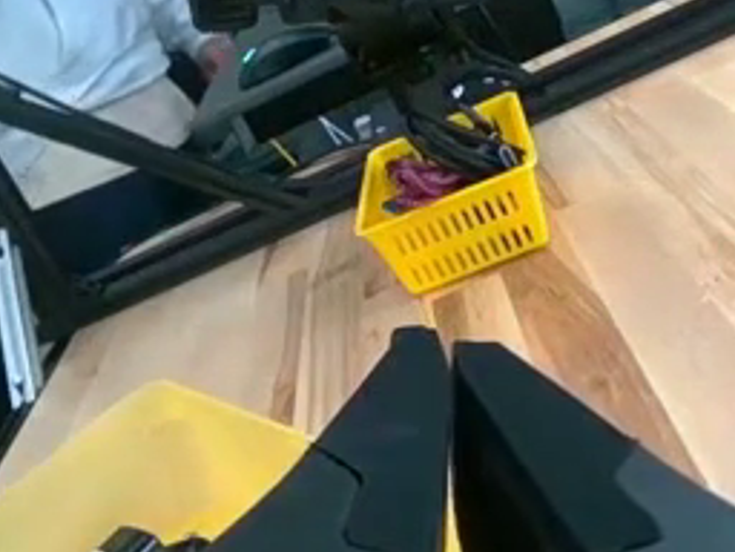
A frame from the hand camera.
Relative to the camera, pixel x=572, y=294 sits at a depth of 49.7 centimetres.
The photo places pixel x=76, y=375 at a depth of 73.1 centimetres.
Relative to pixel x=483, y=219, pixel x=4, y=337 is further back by 20.4 centimetres.
